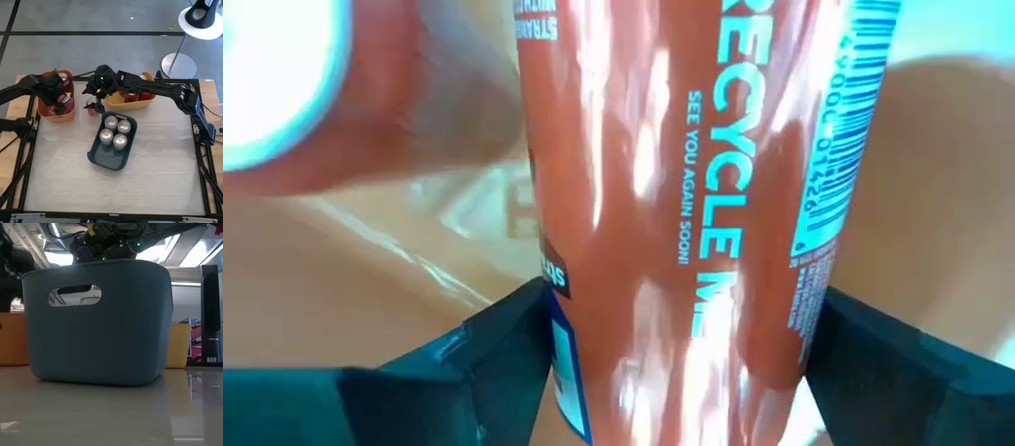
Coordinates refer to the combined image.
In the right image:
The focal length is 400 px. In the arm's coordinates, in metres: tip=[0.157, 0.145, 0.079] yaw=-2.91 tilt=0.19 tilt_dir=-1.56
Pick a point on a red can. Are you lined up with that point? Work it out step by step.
Red can: at (681, 186)
Spot straight below the gripper: (659, 297)
Offset right in the picture ≈ -0.003 m
Offset up in the picture ≈ 0.032 m
Picture right, in the arm's axes = (cos(yaw), sin(yaw)) = (cos(-2.91), sin(-2.91)) = (-0.973, -0.230)
Picture up, in the arm's axes = (-sin(yaw), cos(yaw)) = (0.230, -0.973)
Move = offset right * picture right + offset up * picture up = -0.003 * (-0.973, -0.230) + 0.032 * (0.230, -0.973) = (0.010, -0.030) m
Target = tip + move = (0.157, 0.145) + (0.010, -0.030) = (0.167, 0.115) m
Length of the move = sqrt(0.010^2 + (-0.030)^2) = 0.032 m
Lined up (within 0.02 m)? 0.032 >= 0.02, so no
